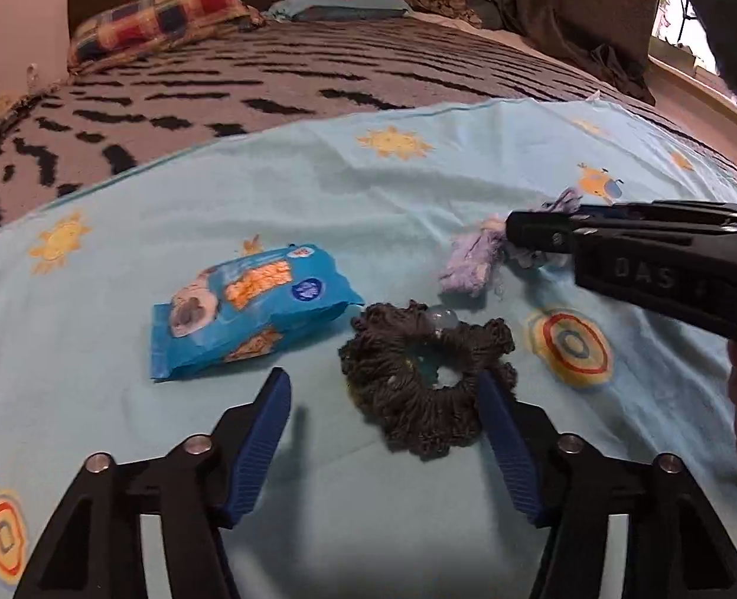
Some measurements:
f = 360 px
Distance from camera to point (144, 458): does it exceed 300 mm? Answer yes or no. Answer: no
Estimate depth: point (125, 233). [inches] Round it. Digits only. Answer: 8
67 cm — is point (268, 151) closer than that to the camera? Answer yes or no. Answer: yes
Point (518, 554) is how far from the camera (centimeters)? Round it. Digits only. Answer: 10
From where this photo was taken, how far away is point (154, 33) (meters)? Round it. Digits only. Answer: 0.77
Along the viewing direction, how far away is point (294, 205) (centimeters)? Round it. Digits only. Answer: 22
